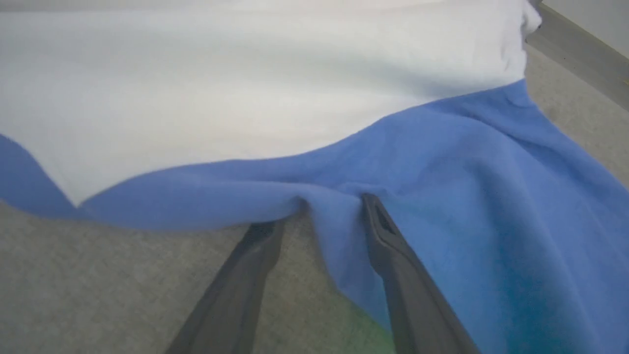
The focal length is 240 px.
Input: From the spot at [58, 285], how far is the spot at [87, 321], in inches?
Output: approx. 0.6 in
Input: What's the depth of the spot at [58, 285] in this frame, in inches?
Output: approx. 3.0 in
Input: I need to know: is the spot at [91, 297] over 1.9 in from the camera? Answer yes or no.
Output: yes
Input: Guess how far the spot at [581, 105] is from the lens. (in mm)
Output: approx. 136 mm
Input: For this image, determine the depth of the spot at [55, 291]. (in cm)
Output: approx. 7.5 cm
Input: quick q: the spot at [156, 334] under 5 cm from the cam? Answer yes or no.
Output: no
